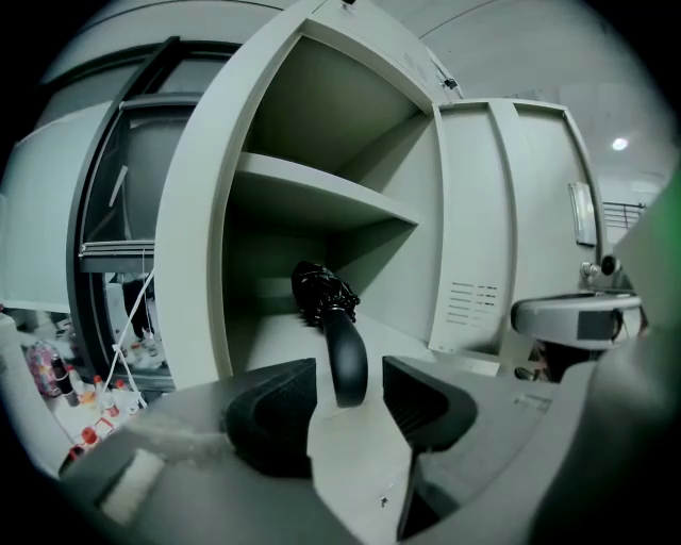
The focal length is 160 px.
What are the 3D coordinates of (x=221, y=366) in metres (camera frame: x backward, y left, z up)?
(-0.077, 0.074, -0.057)

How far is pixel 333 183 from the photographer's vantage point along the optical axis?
0.15 m

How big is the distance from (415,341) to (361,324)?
0.11 meters

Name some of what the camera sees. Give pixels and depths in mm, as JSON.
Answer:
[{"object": "umbrella", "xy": [319, 293], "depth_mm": 182}]

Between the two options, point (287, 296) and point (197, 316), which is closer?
point (197, 316)

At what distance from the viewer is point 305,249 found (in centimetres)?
49.9

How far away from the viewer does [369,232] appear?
353 millimetres

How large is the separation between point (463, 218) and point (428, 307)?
140mm

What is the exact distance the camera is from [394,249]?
29.3cm

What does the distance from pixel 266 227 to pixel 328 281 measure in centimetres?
34.3

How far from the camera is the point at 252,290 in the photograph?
1.410 ft

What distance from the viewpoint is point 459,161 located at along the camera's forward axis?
7.11 inches

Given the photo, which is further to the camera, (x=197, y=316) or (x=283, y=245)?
(x=283, y=245)

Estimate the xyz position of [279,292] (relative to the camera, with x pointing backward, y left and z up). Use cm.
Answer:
(-47.4, 19.6, -5.6)

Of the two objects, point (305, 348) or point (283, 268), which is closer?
point (305, 348)

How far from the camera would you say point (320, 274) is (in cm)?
18.6

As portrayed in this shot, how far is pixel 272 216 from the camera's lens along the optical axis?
30.1 centimetres

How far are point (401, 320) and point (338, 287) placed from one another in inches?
6.28
